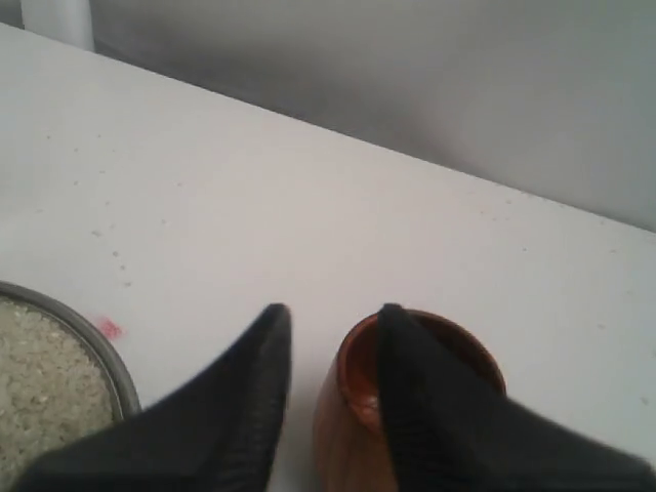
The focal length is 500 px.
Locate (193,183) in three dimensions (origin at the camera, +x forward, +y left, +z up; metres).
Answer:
(0.409, 0.108, 0.034)

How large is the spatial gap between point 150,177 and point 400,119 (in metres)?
0.244

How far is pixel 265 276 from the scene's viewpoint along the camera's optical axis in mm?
338

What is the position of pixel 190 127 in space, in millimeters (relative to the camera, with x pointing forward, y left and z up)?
(477, 129, 93)

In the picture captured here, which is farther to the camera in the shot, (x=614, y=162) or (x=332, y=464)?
(x=614, y=162)

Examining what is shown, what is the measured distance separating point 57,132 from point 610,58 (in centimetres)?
45.5

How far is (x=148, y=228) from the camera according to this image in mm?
360

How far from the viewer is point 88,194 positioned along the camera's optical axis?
380mm

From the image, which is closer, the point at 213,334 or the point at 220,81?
the point at 213,334

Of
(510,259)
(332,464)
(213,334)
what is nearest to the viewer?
(332,464)

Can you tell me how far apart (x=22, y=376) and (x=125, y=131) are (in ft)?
0.910

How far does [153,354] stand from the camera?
0.280 m

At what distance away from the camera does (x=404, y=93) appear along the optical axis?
1.591ft

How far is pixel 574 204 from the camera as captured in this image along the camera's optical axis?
0.474m

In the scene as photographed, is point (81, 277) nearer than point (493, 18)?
Yes

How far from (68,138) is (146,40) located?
204mm

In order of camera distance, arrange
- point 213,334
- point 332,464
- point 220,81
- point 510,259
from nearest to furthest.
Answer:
point 332,464
point 213,334
point 510,259
point 220,81

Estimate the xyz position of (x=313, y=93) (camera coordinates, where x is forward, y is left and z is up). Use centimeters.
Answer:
(52.8, 1.4, 13.8)

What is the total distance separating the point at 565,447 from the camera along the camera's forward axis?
0.064 metres

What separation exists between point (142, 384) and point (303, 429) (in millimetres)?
87

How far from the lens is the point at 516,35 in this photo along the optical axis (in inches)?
16.32

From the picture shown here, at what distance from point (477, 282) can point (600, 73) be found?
0.198 meters

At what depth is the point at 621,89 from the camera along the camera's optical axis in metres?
0.404
